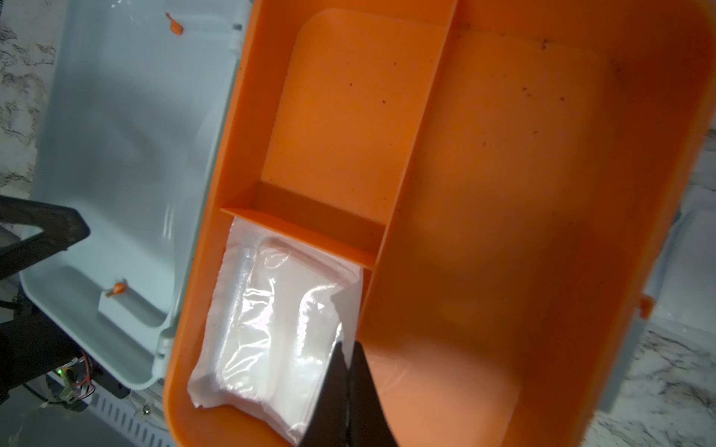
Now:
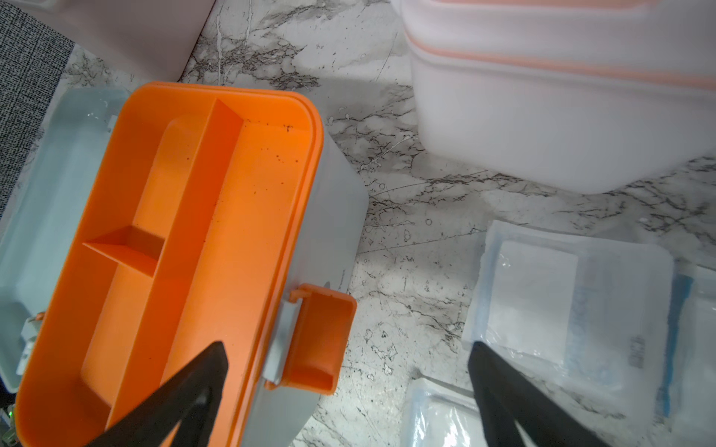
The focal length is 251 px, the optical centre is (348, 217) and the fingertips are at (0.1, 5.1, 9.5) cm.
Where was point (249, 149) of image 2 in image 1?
[470, 75]
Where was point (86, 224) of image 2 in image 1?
[221, 181]
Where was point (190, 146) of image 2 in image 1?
[352, 65]
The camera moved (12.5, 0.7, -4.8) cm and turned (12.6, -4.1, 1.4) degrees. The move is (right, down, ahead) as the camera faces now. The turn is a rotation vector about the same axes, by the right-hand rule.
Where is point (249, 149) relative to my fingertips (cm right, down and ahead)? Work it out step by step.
Same point in image 1: (470, 75)
Lens distortion: small
Without the rotation = (470, 75) rotated by (-12.6, 4.1, -1.4) degrees = (478, 134)
Parallax in x = 478 - 249 = 229 px
Pixels from centre = 478 - 348 = 130 px
Depth = (focal length × move right - pixels from centre × move ahead) / parallax = (251 × 12.5 - 130 × (-4.8)) / 229 = (3137.5 - (-624)) / 229 = 3761.5 / 229 = 16.4 cm
Right of the camera ≈ -6.5 cm
Down from the camera ≈ -4.1 cm
From the fingertips = (right, down, depth) - fingertips = (-6.5, -4.1, 16.4) - (0.1, 5.1, 9.5) = (-6.6, -9.2, 6.9) cm
Is that point where the fingertips would close? no
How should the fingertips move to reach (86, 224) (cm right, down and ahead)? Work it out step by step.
Same point in image 1: (221, 181)
Lens distortion: small
Without the rotation = (221, 181) rotated by (-12.6, 4.1, -1.4) degrees = (243, 240)
Parallax in x = 243 - 86 = 157 px
Pixels from centre = 243 - 348 = -105 px
Depth = (focal length × move right - pixels from centre × move ahead) / parallax = (251 × 12.5 - (-105) × (-4.8)) / 157 = (3137.5 - 504) / 157 = 2633.5 / 157 = 16.8 cm
Right of the camera = (x - centre x) × depth / focal length = (86 - 348) × 16.8 / 251 = -17.5 cm
Down from the camera = (y - centre y) × depth / focal length = (224 - 217) × 16.8 / 251 = 0.5 cm
From the fingertips = (right, down, depth) - fingertips = (-17.5, 0.5, 16.8) - (0.1, 5.1, 9.5) = (-17.6, -4.6, 7.3) cm
Is that point where the fingertips would close? no
